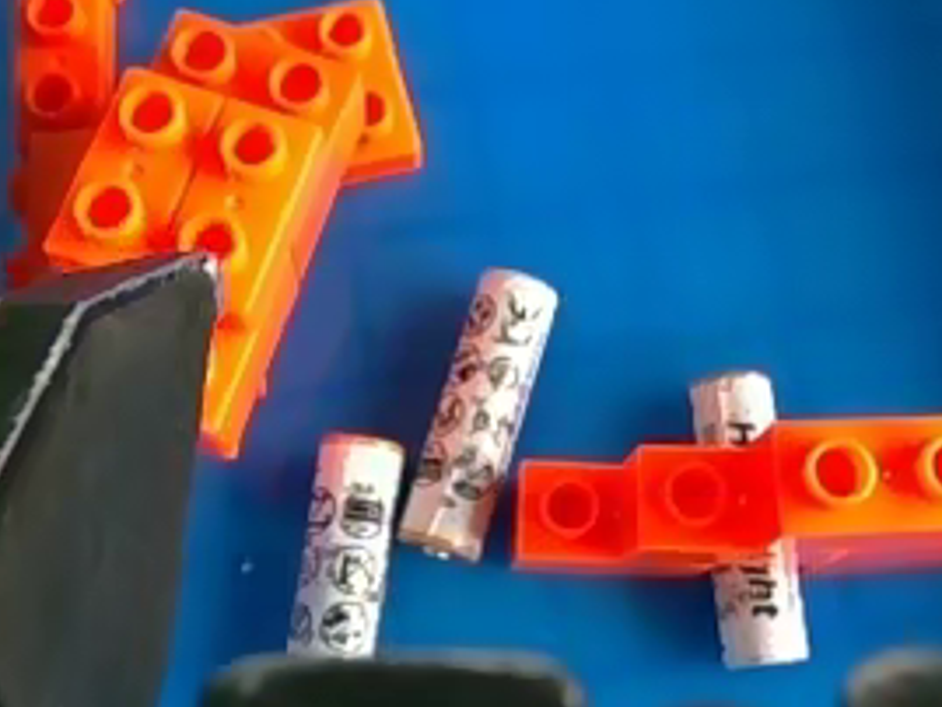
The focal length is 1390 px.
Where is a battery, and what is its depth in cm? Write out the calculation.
Pixel: (509, 323)
Edge pixels: (436, 550), (525, 273)
Apparent size = sqrt((525 - 436)^2 + (550 - 273)^2) = 291 px
Physical size: about 4.6 cm
Distance = focal length * physical size / apparent size = 1390 * 4.6 / 291 = 22.0 cm
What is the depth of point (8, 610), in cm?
6.2
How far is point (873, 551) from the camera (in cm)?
20.3
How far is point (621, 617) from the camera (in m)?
0.21
